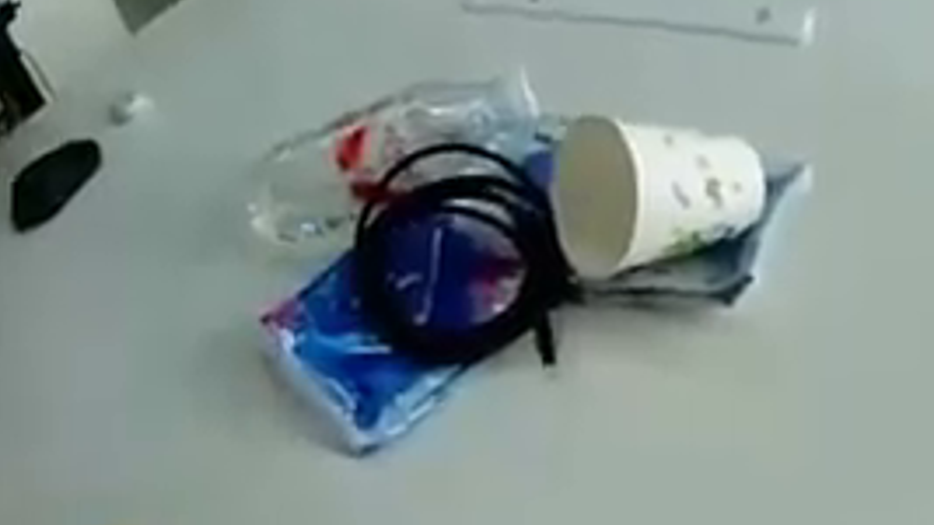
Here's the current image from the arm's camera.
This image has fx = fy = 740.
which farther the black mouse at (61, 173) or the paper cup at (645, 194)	The black mouse
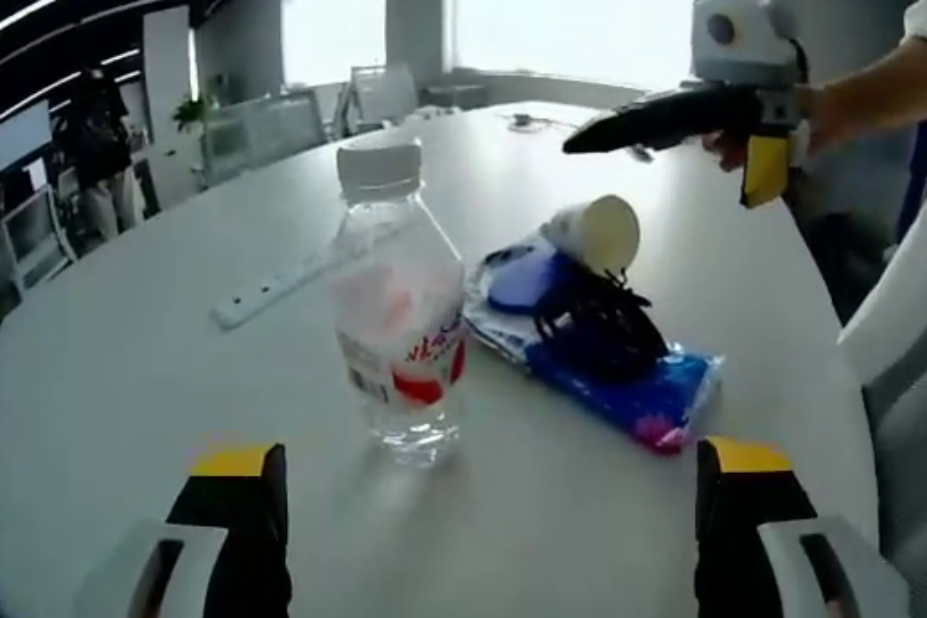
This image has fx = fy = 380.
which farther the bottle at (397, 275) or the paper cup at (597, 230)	The paper cup
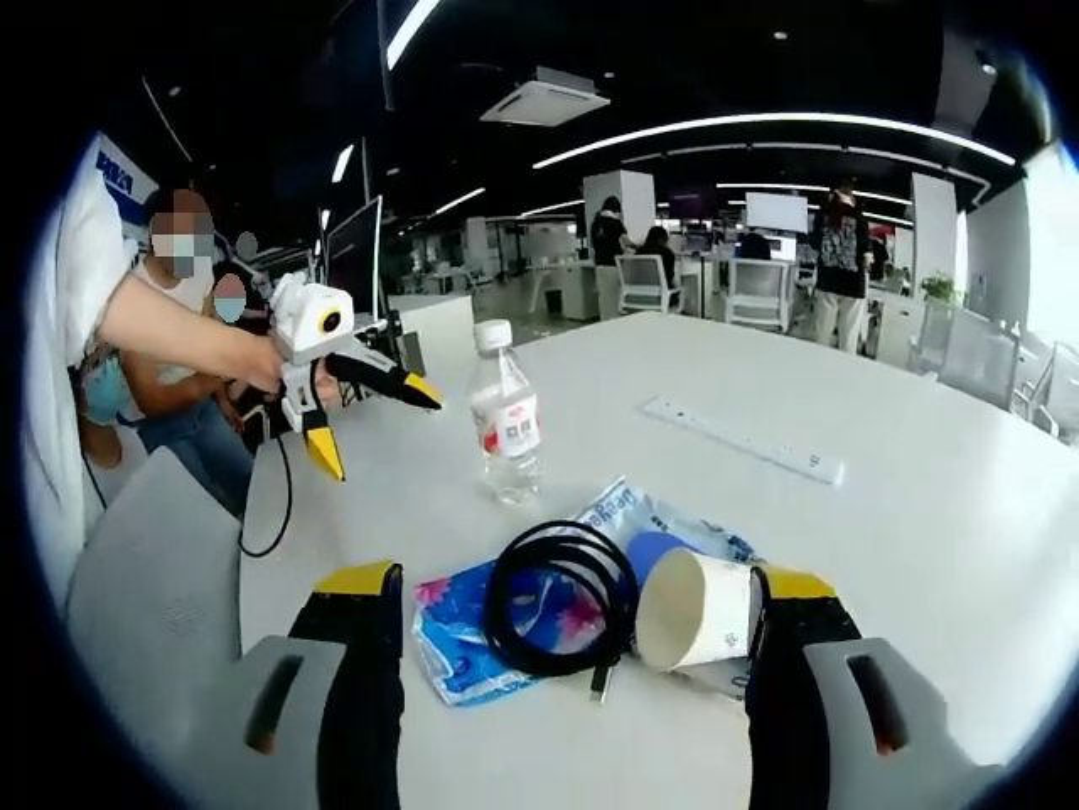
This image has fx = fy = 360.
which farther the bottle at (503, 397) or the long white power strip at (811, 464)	The long white power strip
